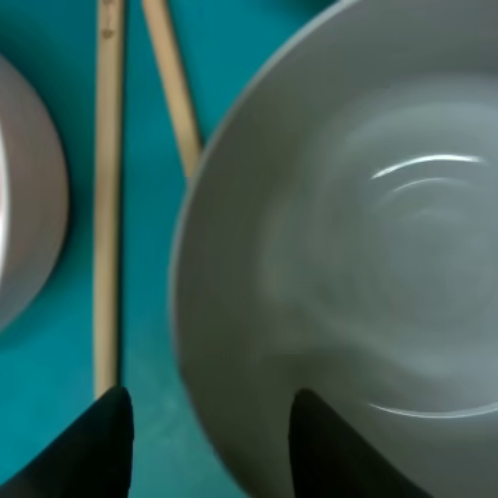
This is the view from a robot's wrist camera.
The approach-axis offset between the TCP and the pale grey-green bowl at (435, 263) is 3.5 centimeters.
The sideways correction needed to align the end effector with the pale grey-green bowl at (435, 263) is 6.0 centimeters right.
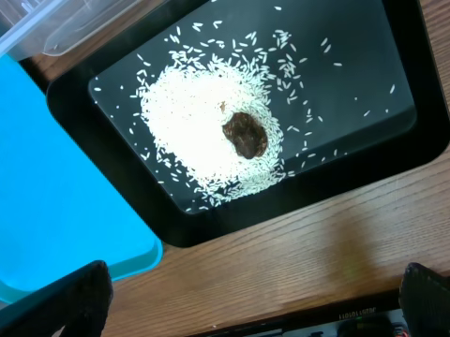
The approach-axis offset between the TCP and the black tray at (397, 84) is 17.3 centimeters.
The sideways correction needed to align the end effector with the black tray at (397, 84) is 11.2 centimeters right.
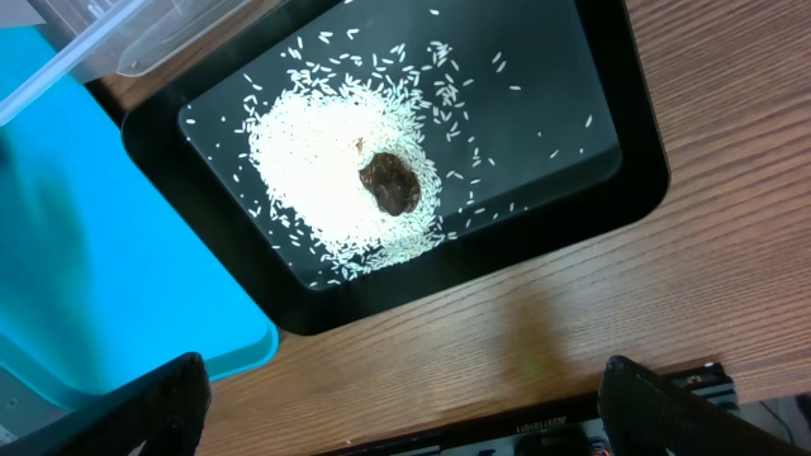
The approach-axis offset between the TCP and the black tray at (596, 177) is 17.7 centimeters.
The sideways correction needed to align the end effector with the black tray at (596, 177) is 12.1 centimeters right.
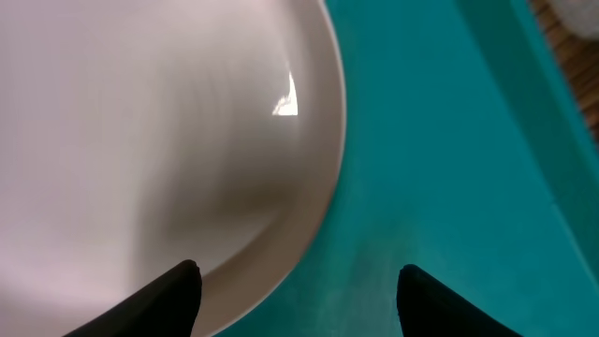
The approach-axis offset between the TCP and the tray at (449, 140) is 5.5 centimeters.
The sideways correction needed to align the end effector with the plate at (140, 140) is 6.4 centimeters left.
